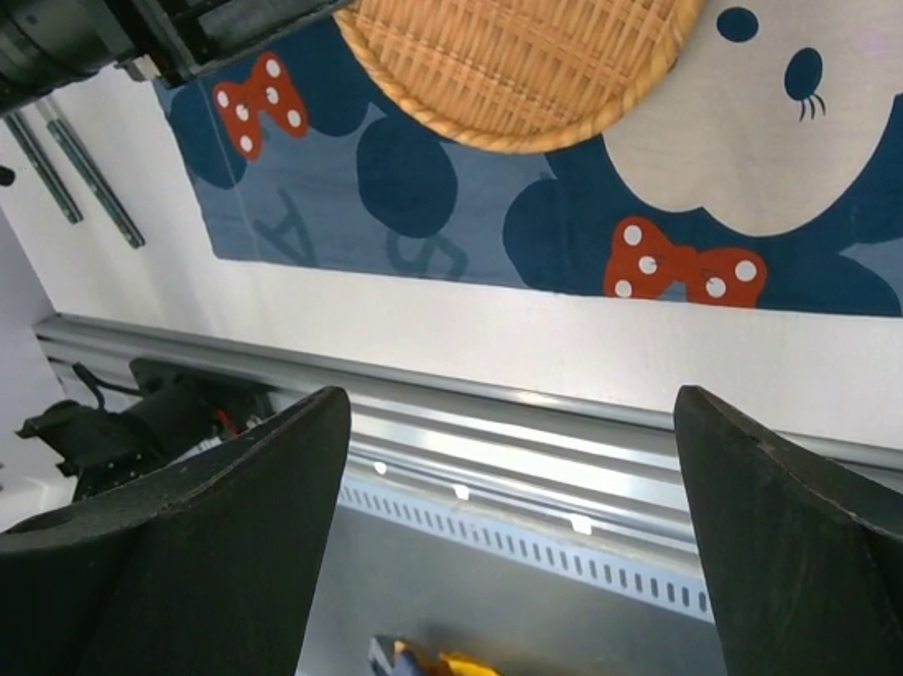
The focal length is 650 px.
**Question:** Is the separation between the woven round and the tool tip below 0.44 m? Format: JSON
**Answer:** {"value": true}

